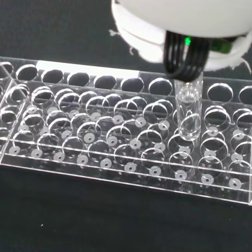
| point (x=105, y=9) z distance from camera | 0.404 metres. |
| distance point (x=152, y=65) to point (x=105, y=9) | 0.109 metres. |
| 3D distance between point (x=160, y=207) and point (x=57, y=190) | 0.096 metres. |
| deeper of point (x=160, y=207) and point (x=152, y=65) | Point (x=152, y=65). |
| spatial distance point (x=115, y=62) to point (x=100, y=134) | 0.095 metres. |
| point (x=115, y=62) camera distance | 0.363 metres. |
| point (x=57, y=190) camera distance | 0.300 metres. |
